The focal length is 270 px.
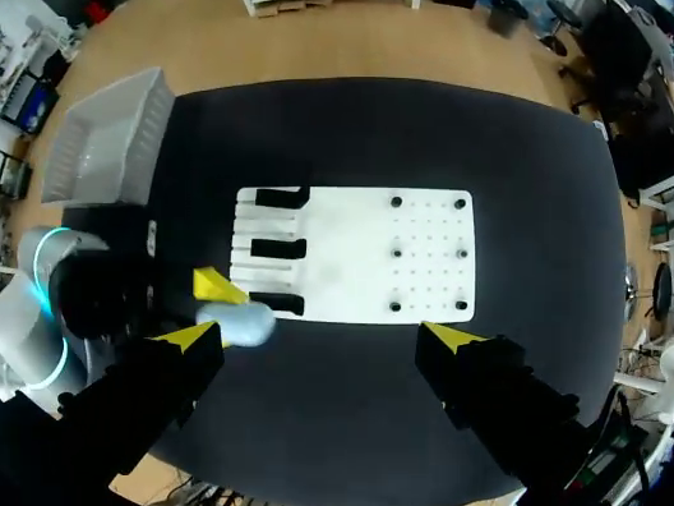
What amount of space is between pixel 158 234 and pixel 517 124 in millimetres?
570

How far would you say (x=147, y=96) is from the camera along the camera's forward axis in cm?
28.3

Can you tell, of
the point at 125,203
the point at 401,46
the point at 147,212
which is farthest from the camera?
the point at 401,46

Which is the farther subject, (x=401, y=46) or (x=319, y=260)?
(x=401, y=46)

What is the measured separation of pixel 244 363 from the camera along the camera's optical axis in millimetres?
310

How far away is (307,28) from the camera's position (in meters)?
1.22

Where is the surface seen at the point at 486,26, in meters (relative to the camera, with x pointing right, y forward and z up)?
(1.055, 1.132, 1.516)

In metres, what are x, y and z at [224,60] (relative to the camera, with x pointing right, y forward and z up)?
(-0.691, 1.237, 1.163)

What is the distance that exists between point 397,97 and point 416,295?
270 mm

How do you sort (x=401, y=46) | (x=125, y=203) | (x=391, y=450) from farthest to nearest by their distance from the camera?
(x=401, y=46)
(x=125, y=203)
(x=391, y=450)

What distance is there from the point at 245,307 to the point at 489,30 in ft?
6.91

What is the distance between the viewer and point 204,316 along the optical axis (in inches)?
6.41

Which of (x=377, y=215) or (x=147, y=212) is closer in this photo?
(x=377, y=215)

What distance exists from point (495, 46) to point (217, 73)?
1.76 m

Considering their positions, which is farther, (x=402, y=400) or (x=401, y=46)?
(x=401, y=46)

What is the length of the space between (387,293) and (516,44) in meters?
2.02

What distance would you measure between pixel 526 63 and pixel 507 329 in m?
1.83

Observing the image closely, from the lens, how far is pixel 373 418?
292 millimetres

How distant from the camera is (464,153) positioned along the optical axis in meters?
0.32

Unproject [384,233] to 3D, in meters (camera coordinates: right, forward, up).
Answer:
(0.055, 0.309, 0.023)

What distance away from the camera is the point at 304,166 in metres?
0.33

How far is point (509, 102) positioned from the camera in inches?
12.49

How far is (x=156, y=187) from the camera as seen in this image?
0.35 m
